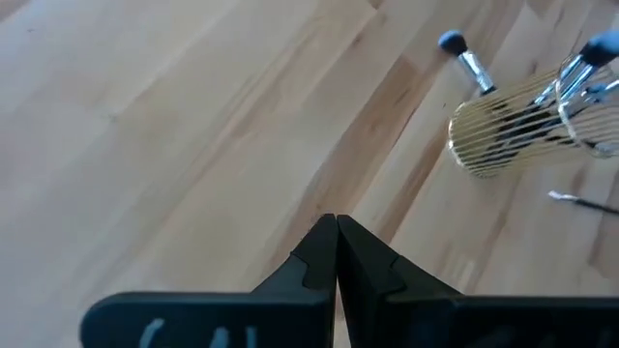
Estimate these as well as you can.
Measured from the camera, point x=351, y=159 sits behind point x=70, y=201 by 2.8 inches.
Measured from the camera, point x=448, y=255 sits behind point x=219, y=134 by 2.1 inches.
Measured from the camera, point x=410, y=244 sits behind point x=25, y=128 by 3.2 inches.
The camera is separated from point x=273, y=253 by 9.1 inches.
